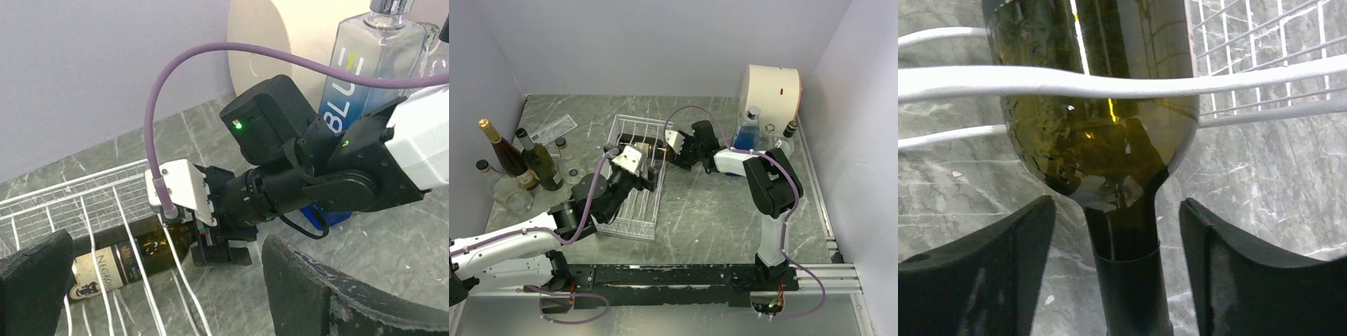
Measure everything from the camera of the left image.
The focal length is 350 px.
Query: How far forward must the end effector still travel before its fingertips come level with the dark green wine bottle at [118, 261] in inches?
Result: approximately 4.9 inches
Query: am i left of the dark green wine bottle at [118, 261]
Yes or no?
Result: no
